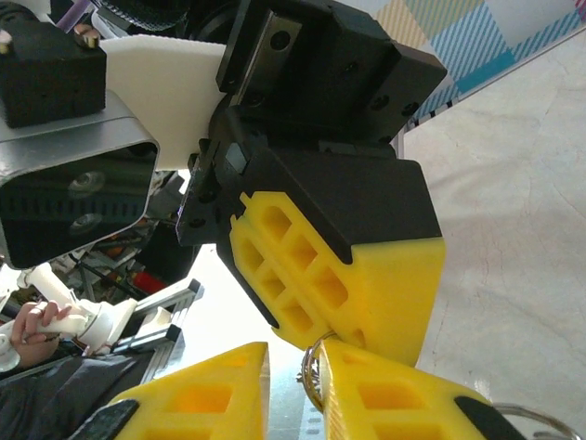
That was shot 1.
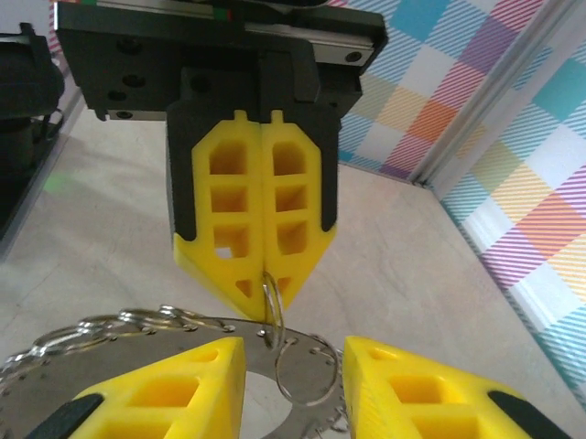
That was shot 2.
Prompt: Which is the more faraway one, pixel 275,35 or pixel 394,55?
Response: pixel 394,55

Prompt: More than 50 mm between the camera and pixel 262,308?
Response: yes

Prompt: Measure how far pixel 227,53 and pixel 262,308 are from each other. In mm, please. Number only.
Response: 76

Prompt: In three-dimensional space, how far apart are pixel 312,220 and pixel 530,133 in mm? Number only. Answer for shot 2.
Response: 747

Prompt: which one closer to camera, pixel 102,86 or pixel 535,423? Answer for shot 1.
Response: pixel 102,86

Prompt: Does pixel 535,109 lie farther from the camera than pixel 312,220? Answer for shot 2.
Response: yes

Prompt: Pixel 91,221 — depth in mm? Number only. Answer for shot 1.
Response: 101

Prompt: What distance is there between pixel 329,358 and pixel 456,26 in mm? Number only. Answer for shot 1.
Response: 632

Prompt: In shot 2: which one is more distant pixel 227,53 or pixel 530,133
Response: pixel 530,133

